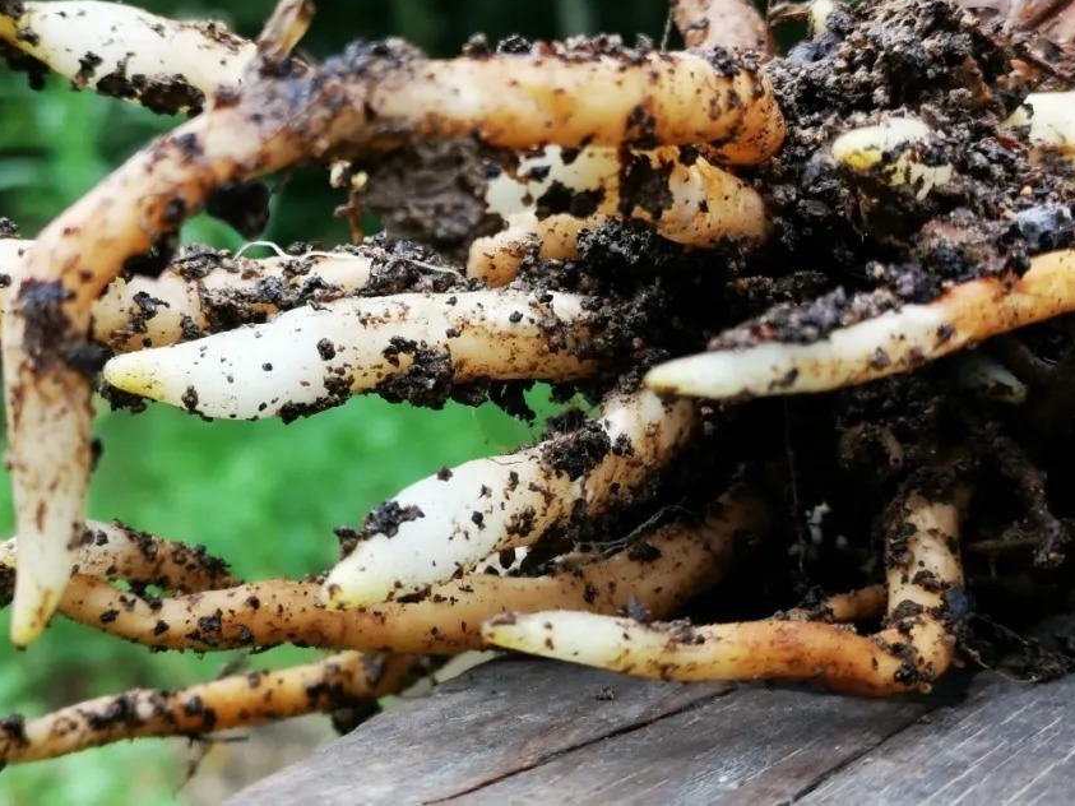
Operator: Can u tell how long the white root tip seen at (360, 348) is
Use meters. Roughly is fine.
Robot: 0.05
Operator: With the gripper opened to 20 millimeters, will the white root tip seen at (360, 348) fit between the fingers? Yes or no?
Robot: yes
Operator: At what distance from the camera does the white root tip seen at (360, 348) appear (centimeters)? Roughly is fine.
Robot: 18
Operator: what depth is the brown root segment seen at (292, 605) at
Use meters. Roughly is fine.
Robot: 0.19
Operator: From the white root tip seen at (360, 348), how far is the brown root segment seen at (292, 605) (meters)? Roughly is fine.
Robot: 0.03
